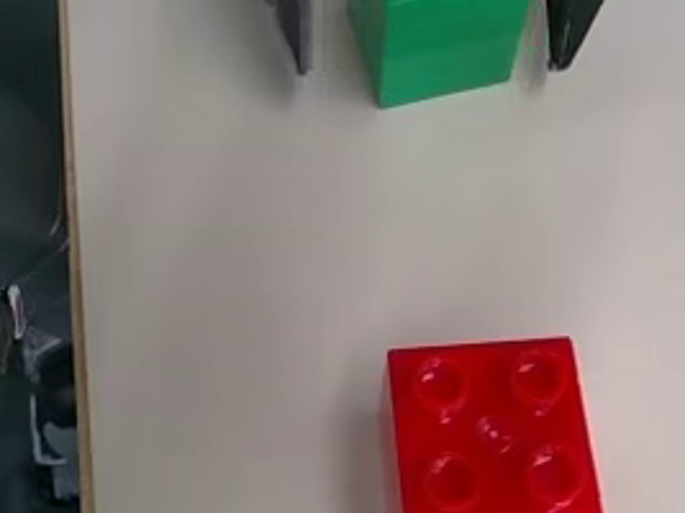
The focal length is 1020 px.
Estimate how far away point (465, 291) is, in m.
0.208
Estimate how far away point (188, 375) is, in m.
0.201
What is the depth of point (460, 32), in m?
0.206
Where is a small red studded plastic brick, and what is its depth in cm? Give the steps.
Pixel: (493, 452)
Endpoints: (391, 460), (591, 446)
Apparent span = √((591 − 391)² + (460 − 446)²) = 200 px
Real span ≈ 3.1 cm
Distance = focal length × real span / apparent span = 1020 × 3.1 / 200 = 15.8 cm
